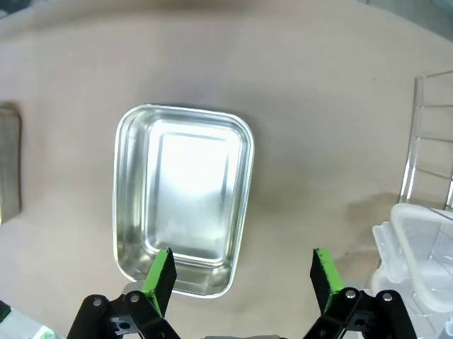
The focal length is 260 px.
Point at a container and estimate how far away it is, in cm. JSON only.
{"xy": [185, 159], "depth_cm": 28.3}
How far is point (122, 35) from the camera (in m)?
0.27
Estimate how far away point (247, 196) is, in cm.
25.6
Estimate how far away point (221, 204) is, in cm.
28.5
